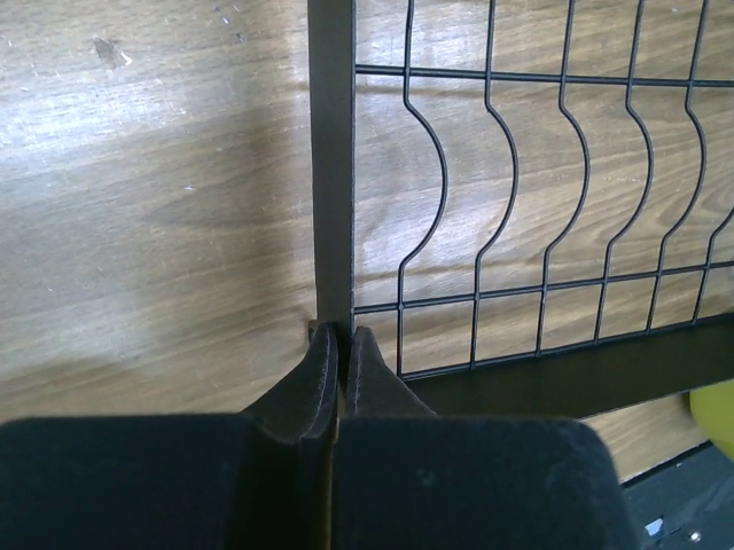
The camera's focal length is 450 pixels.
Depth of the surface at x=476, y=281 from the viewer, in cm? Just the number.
22.3
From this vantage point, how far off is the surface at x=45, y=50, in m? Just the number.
0.143
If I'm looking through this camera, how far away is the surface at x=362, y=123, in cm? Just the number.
18.4
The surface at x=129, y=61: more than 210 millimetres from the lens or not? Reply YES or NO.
NO.
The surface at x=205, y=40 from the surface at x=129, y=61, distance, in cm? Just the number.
2.7
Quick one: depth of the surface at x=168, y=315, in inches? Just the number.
7.0
